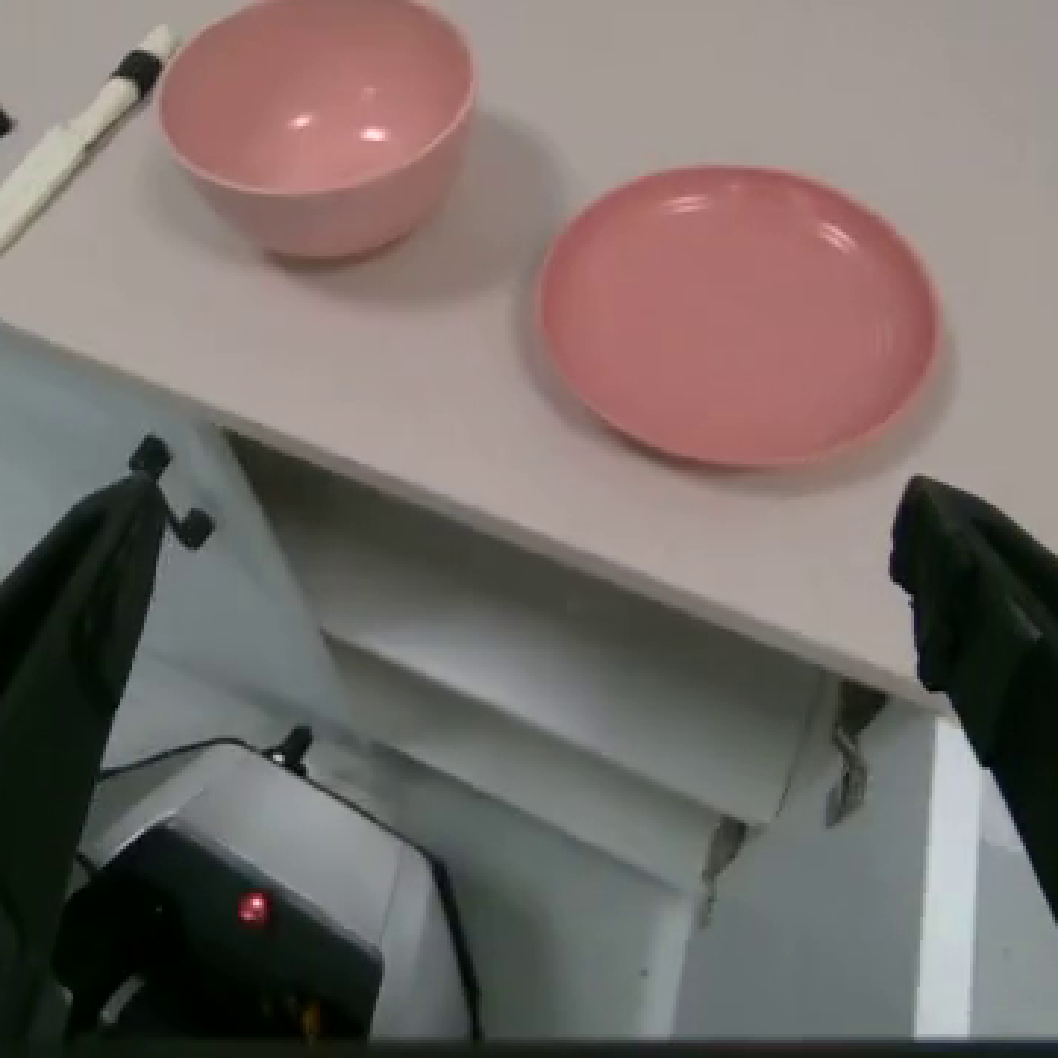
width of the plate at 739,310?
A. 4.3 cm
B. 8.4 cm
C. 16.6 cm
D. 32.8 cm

C

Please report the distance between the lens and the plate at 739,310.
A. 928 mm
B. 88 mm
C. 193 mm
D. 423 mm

D

